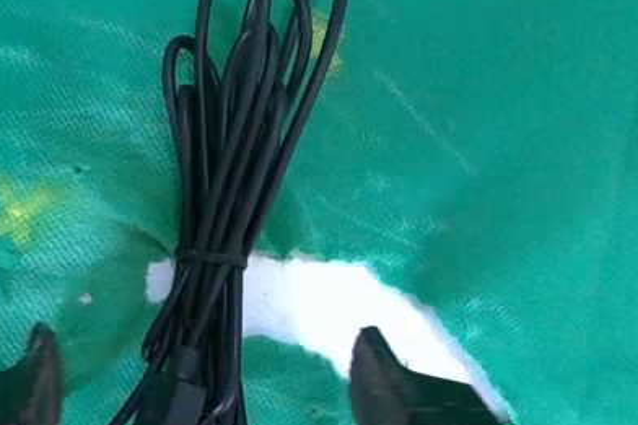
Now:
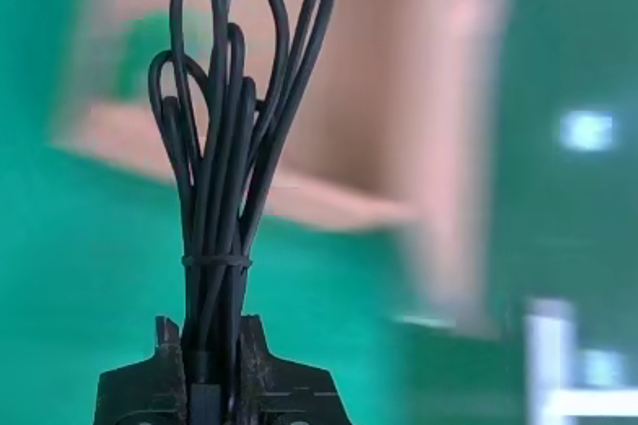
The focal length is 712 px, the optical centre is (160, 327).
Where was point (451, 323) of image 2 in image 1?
out of view
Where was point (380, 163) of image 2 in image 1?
out of view
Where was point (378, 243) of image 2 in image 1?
out of view
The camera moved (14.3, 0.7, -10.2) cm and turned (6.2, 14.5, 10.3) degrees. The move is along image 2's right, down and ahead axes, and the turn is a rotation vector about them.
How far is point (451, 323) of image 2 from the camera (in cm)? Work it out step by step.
Same point in image 1: out of view, so can't triangulate
Depth: about 41.5 cm
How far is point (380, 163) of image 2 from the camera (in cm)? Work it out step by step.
Same point in image 1: out of view, so can't triangulate
Depth: about 39.8 cm
